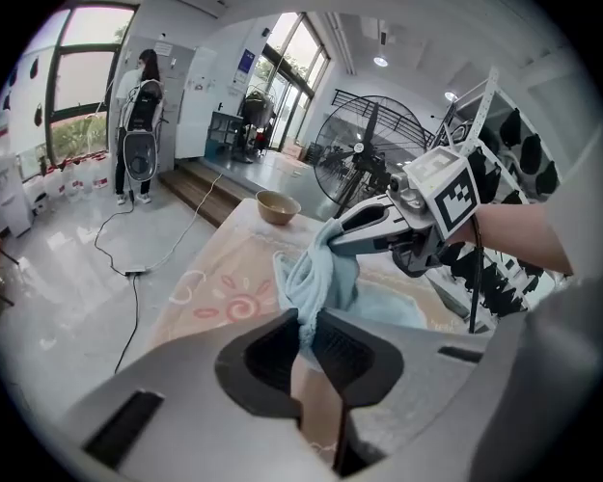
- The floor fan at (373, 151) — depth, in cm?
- 79.8 centimetres.
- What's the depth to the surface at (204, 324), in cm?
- 14.2 centimetres.
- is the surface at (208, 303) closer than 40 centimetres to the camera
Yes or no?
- Yes.
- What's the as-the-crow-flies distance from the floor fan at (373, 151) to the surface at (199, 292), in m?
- 1.089 metres.
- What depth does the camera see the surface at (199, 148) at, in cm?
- 182.4 centimetres.
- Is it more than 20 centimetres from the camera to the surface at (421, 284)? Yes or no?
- Yes.
